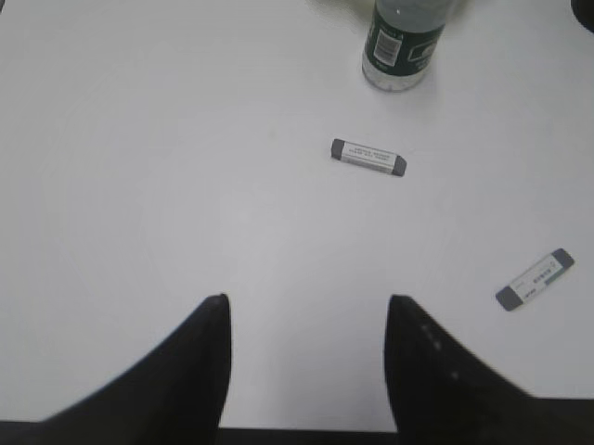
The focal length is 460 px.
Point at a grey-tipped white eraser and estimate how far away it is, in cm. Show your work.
Position in the image: (368, 156)
Edge pixels: (331, 147), (406, 167)
Size in the image = sqrt((406 - 331)^2 + (167 - 147)^2) = 78 px
Physical size ≈ 6.5 cm
Depth = focal length * physical size / size in the image = 460 * 6.5 / 78 = 38.3 cm
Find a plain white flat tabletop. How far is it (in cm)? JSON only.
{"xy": [166, 166], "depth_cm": 38.8}
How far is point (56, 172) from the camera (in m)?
0.385
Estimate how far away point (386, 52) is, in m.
0.372
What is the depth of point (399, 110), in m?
0.410
